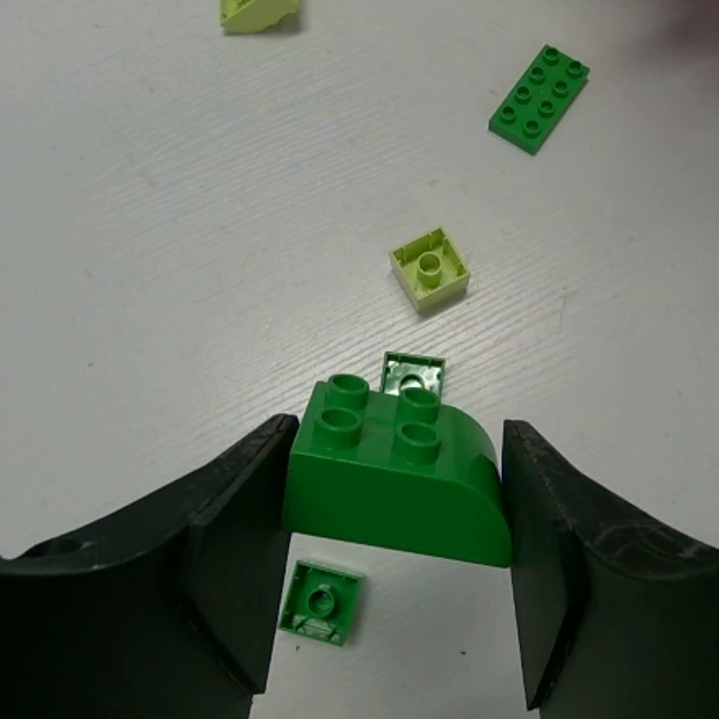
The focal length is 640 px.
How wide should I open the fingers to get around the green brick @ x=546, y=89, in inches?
Roughly 1.3 inches.
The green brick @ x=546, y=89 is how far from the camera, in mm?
Roughly 377 millimetres.
